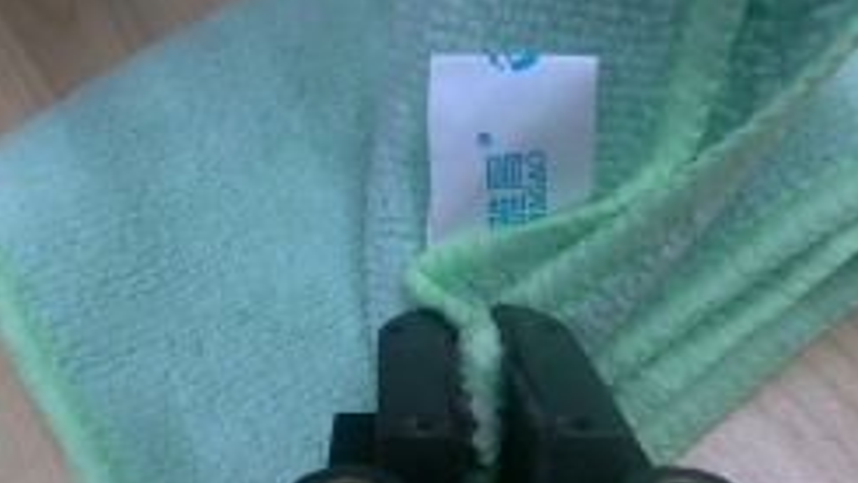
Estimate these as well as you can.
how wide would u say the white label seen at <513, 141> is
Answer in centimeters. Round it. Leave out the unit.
2
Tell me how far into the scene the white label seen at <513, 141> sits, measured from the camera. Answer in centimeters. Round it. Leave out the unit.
10
